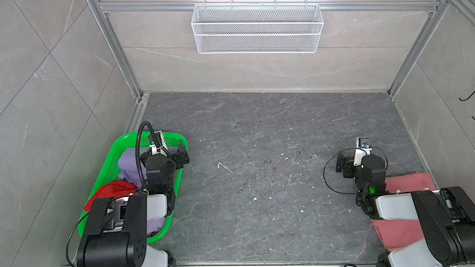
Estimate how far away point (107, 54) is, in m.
1.050
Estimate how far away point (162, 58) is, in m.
1.129
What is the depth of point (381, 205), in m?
0.671
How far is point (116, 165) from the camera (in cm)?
92.8
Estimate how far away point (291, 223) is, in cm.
86.1
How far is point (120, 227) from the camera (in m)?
0.505
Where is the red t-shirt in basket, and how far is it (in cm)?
(112, 190), 82.1 cm
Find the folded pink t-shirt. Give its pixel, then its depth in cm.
(393, 233), 80.3 cm
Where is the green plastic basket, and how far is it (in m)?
(109, 168), 0.901 m
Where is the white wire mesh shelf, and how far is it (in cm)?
(275, 31), 89.9 cm
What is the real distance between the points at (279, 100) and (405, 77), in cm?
55.7
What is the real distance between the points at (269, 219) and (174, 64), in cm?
73.0
